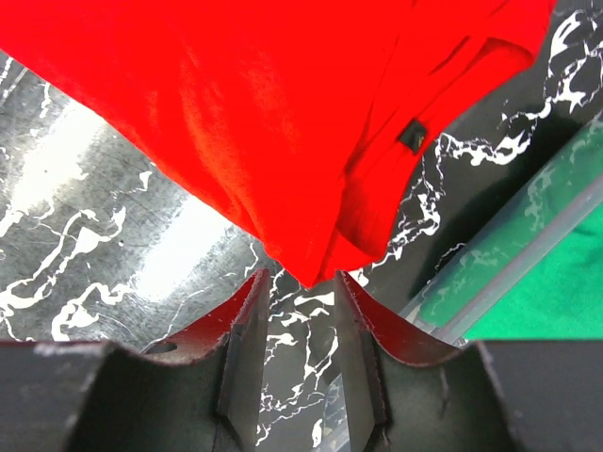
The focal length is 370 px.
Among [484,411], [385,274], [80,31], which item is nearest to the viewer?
[484,411]

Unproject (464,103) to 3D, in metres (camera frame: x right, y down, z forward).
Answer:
(0.104, -0.083, 0.239)

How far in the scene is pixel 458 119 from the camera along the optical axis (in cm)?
24.4

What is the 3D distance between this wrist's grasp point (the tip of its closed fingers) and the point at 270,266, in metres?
0.12

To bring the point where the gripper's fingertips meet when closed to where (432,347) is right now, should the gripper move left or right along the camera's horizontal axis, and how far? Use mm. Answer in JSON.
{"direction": "right", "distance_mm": 27}

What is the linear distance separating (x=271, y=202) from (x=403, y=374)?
19.1cm

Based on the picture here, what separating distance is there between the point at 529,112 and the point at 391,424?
254 millimetres

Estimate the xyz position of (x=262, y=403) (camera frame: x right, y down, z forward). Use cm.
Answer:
(-3.5, 14.2, 30.1)

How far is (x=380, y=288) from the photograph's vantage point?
0.910ft

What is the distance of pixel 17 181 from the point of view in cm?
24.0

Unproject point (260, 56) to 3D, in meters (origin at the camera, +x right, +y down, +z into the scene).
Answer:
(-0.027, -0.104, 0.220)

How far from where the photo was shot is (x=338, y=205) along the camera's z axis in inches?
9.58

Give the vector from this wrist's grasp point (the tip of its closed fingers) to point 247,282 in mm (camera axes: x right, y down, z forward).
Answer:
(-18, -1, -22)

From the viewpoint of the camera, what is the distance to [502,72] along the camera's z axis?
23.5 centimetres

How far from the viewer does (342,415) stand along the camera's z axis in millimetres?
301

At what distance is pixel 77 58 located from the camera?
21.6cm

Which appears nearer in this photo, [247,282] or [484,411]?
[484,411]

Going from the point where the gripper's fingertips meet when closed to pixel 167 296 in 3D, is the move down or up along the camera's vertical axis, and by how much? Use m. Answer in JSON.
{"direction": "down", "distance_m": 0.029}

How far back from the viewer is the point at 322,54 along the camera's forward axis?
0.725ft

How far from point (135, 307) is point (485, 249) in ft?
0.83

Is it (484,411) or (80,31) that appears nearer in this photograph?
(484,411)

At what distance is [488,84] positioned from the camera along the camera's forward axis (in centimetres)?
23.7

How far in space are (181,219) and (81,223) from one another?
2.68 inches

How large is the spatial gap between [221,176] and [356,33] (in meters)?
0.12

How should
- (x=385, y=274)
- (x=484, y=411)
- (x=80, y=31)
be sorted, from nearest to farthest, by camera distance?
(x=484, y=411) → (x=80, y=31) → (x=385, y=274)

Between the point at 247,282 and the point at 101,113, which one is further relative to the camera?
the point at 101,113

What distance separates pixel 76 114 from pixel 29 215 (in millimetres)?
78
